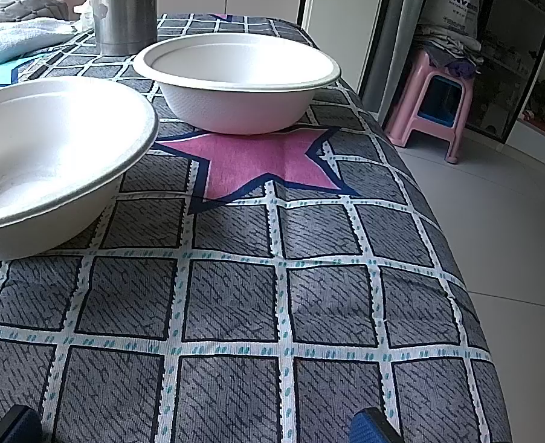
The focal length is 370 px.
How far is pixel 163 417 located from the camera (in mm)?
128

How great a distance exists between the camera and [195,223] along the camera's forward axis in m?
0.211

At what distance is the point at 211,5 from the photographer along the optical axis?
1.521 meters

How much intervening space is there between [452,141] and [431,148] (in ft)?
0.445

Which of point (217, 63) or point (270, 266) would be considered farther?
point (217, 63)

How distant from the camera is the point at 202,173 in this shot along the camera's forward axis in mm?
249

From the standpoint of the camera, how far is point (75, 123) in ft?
0.726

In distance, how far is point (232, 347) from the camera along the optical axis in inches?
6.24

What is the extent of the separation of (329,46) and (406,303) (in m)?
1.716

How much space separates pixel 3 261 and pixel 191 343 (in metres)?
0.117

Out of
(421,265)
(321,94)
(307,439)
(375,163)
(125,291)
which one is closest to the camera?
(307,439)

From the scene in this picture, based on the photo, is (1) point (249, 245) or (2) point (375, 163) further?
(2) point (375, 163)

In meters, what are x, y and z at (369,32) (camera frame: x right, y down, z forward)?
(0.497, -0.919, 1.599)

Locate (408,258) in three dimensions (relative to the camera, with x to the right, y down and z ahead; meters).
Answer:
(0.084, 0.019, 0.219)

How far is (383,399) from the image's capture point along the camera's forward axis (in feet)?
0.497

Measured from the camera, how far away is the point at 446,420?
14.7 cm

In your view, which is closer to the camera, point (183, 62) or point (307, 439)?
point (307, 439)

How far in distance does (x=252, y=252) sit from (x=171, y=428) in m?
0.103

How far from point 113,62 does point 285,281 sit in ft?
1.231

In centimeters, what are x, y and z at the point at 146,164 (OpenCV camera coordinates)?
(-8.5, -4.2, 24.8)

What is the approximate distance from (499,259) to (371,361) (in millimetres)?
1481

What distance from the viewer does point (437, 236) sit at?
0.239 metres

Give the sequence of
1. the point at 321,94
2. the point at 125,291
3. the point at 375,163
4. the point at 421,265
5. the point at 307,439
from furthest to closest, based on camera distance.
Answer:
the point at 321,94 > the point at 375,163 > the point at 421,265 > the point at 125,291 > the point at 307,439
